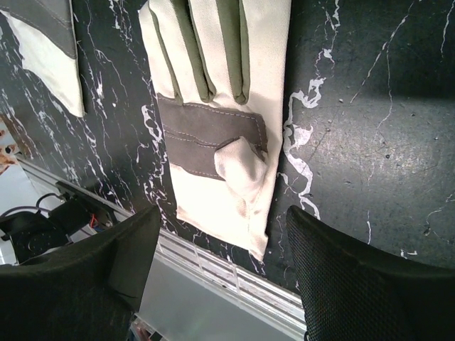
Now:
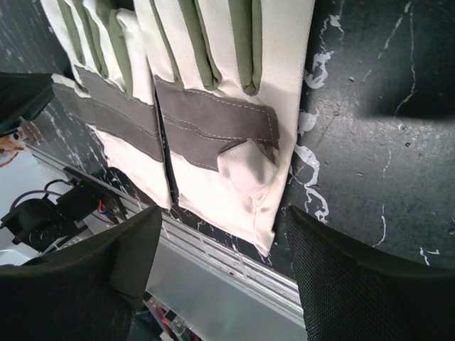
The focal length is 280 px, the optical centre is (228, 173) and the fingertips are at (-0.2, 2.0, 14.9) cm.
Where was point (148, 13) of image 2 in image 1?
[154, 40]
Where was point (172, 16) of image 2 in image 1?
[174, 41]
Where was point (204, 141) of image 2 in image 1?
[201, 149]
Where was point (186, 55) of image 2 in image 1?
[186, 72]
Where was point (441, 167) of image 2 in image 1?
[415, 175]
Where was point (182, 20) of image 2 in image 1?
[182, 44]
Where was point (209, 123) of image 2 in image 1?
[205, 132]
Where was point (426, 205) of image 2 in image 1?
[404, 210]
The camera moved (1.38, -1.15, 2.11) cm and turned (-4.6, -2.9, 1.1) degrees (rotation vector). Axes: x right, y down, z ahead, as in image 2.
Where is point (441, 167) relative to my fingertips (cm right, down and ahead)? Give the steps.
Match in image 1: (415, 175)
Lens distortion: small
Corrected for the turn = (415, 175) rotated by (4.6, 2.9, -1.1) degrees = (437, 148)
Parallax in y = 148 − 167 = -19 px
Pixels from centre = 148 − 173 = -25 px
Depth = (focal length × move down − pixels from centre × move ahead) ÷ parallax = (280 × (-1.15) − (-25) × 2.11) ÷ (-19) = (-322 − (-52.75)) ÷ (-19) = -269.25 ÷ (-19) = 14.2 cm
Right of the camera ≈ 11.0 cm
Down from the camera ≈ -0.3 cm
From the fingertips = (right, down, depth) − fingertips = (11.0, -0.3, 14.2) − (-0.2, 2.0, 14.9) = (11.2, -2.3, -0.7) cm
If I closed now, would that point be between the fingertips? no
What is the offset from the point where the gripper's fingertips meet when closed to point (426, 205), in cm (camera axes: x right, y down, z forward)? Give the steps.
Match in image 1: (404, 210)
Lens distortion: small
Corrected for the turn = (404, 210) rotated by (4.6, 2.9, -1.1) degrees = (424, 185)
Parallax in y = 185 − 205 = -20 px
Pixels from centre = 185 − 173 = 12 px
Depth = (focal length × move down − pixels from centre × move ahead) ÷ parallax = (280 × (-1.15) − 12 × 2.11) ÷ (-20) = (-322 − 25.32) ÷ (-20) = -347.32 ÷ (-20) = 17.4 cm
Right of the camera ≈ 12.5 cm
Down from the camera ≈ 2.0 cm
From the fingertips = (right, down, depth) − fingertips = (12.5, 2.0, 17.4) − (-0.2, 2.0, 14.9) = (12.7, 0.0, 2.5) cm
If I closed now, would that point be between the fingertips? no
